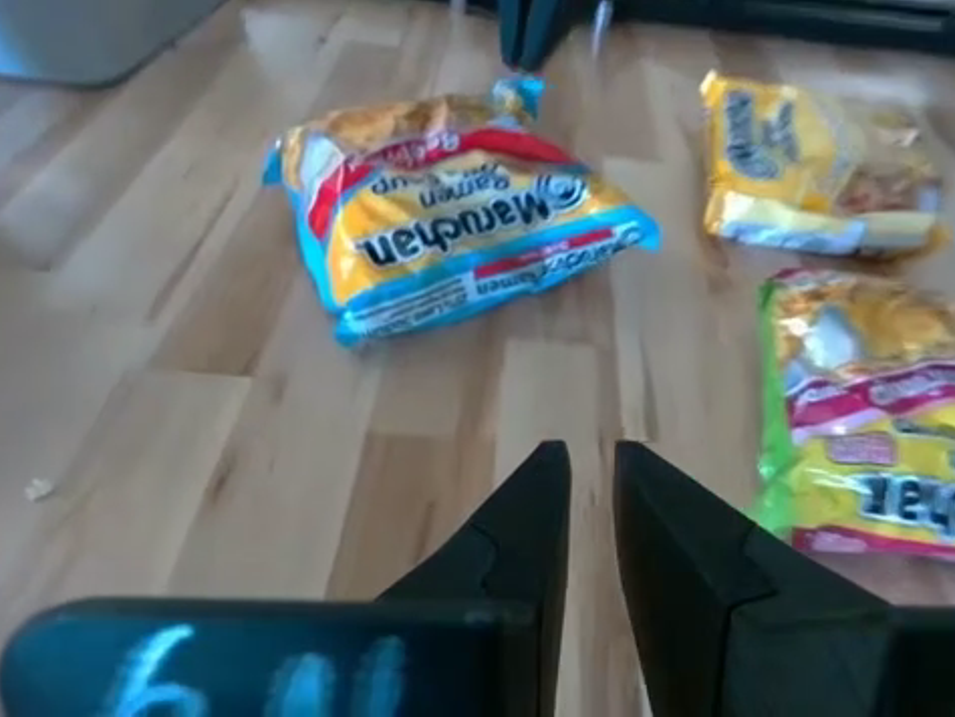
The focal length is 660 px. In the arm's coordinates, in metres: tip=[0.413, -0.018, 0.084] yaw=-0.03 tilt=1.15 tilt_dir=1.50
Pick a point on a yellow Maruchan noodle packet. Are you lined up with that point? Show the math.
Yellow Maruchan noodle packet: pixel (951, 448)
Where the gripper would land if it went straight down: (548, 678)
Gap right in the image ≈ 0.122 m
Gap up in the image ≈ 0.059 m
Image right, in the arm's axes = (cos(yaw), sin(yaw)) = (cos(-0.03), sin(-0.03)) = (1.000, -0.030)
Image up, in the arm's axes = (-sin(yaw), cos(yaw)) = (0.030, 1.000)
Move = gap right · image right + gap up · image up = 0.122 · (1.000, -0.030) + 0.059 · (0.030, 1.000) = (0.124, 0.055) m
Goal = tip + move = (0.413, -0.018) + (0.124, 0.055) = (0.537, 0.037) m
Length of the move = √(0.124² + 0.055²) = 0.136 m
Lined up (within 0.02 m)? 0.136 ≥ 0.02, so no
